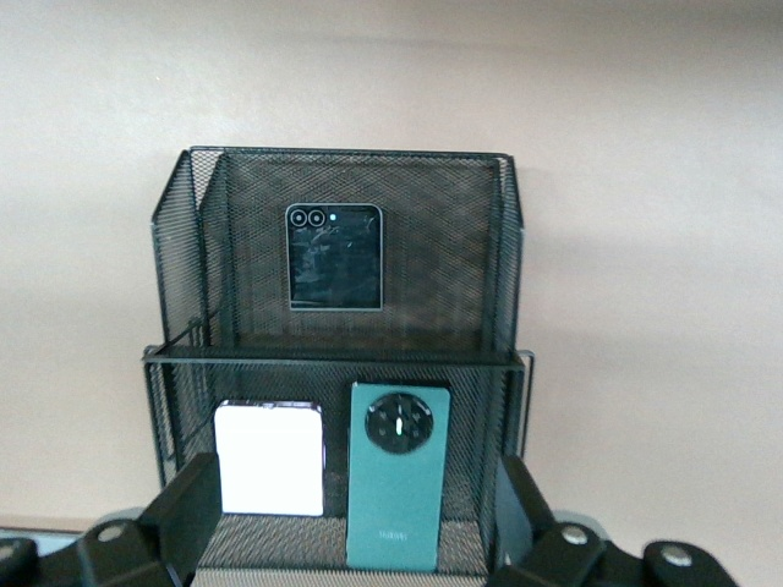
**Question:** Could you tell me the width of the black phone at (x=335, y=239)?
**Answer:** ~9 centimeters

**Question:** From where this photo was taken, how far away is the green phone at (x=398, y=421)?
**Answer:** ~32 centimeters

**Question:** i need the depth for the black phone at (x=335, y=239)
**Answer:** ~43 centimeters

